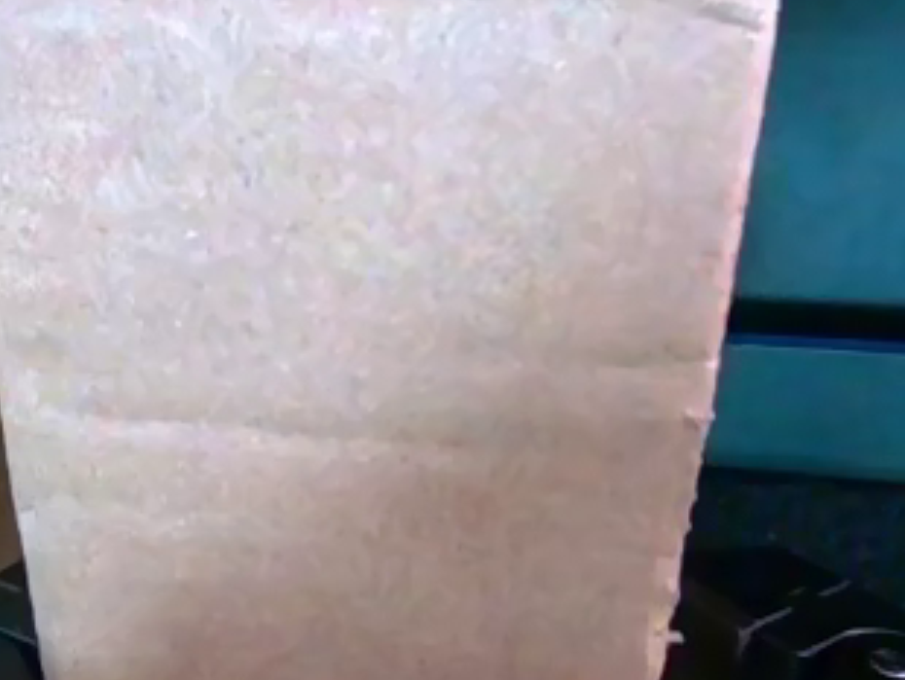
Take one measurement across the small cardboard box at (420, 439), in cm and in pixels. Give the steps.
Physical size ≈ 5.7 cm
Edge pixels: (12, 477), (713, 413)
Size in the image = √((713 - 12)² + (477 - 413)²) = 704 px
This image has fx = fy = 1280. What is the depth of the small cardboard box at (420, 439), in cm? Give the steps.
Distance from the camera = focal length · physical size / size in the image = 1280 · 5.7 / 704 = 10.4 cm
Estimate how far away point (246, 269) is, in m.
0.097
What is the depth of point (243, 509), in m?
0.107
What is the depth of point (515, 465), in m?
0.102
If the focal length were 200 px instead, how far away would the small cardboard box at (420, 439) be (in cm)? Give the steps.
Distance from the camera = focal length · physical size / size in the image = 200 · 5.7 / 704 = 1.6 cm
